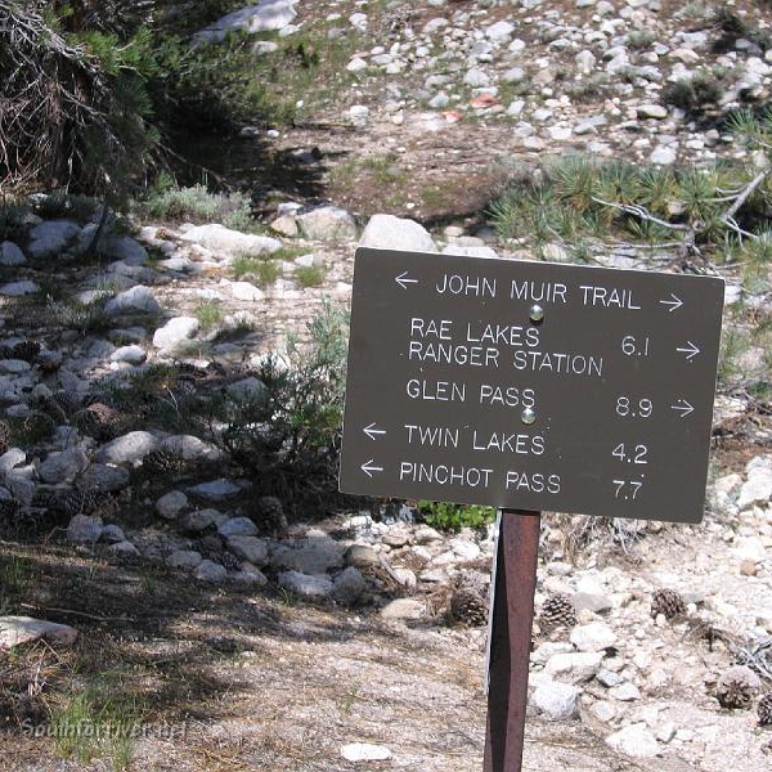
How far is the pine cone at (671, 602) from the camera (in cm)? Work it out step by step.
Endpoints: (651, 603), (686, 604)
True size ≈ 13.7 cm
Size in the image = √((686 − 651)² + (604 − 603)²) = 35 px
Focal length ≈ 1310 px
Distance from the camera = focal length × true size / size in the image = 1310 × 13.7 / 35 = 512.8 cm
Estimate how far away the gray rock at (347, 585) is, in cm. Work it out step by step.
Endpoints: (350, 566), (350, 605)
True size ≈ 14.8 cm
Size in the image = 605 − 566 = 39 px
Distance from the camera = focal length × true size / size in the image = 1310 × 14.8 / 39 = 497.1 cm
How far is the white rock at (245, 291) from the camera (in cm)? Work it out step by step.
Endpoints: (230, 291), (263, 292)
True size ≈ 20.2 cm
Size in the image = √((263 − 230)² + (292 − 291)²) = 33 px
Distance from the camera = focal length × true size / size in the image = 1310 × 20.2 / 33 = 801.9 cm
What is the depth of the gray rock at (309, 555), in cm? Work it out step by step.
Endpoints: (273, 558), (344, 558)
True size ≈ 28.2 cm
Size in the image = 344 − 273 = 71 px
Distance from the camera = focal length × true size / size in the image = 1310 × 28.2 / 71 = 520.3 cm
